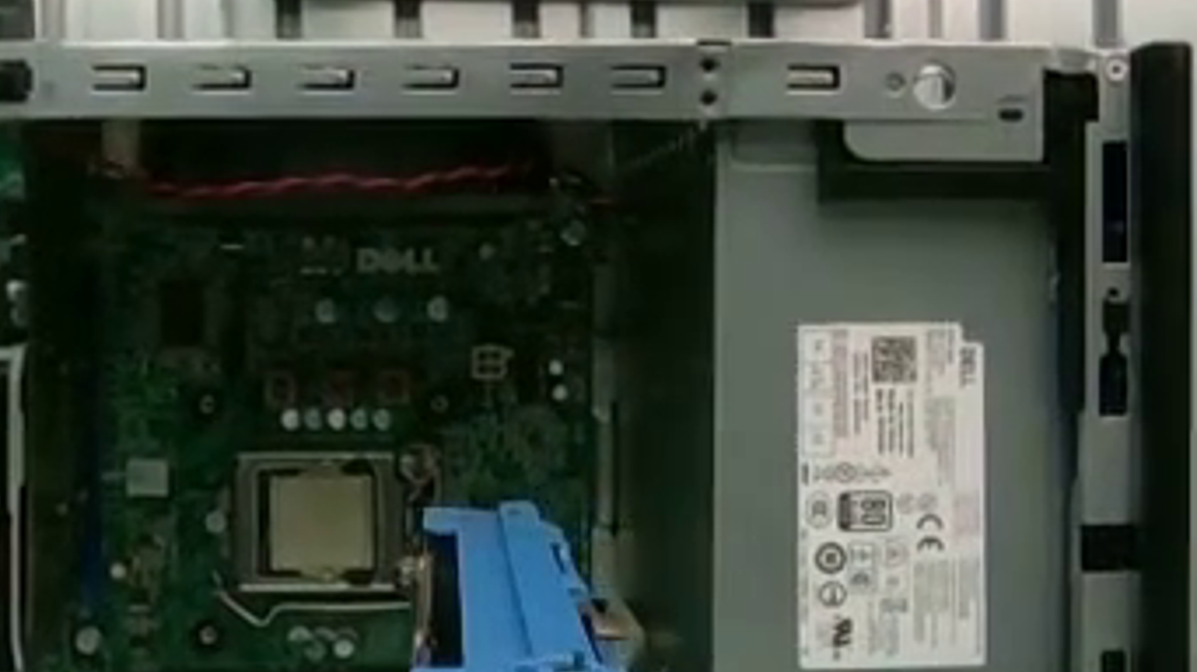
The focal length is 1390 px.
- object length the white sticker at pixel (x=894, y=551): 0.077 m.
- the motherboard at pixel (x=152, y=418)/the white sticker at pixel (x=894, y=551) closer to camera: The white sticker.
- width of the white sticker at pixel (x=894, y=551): 0.041 m.
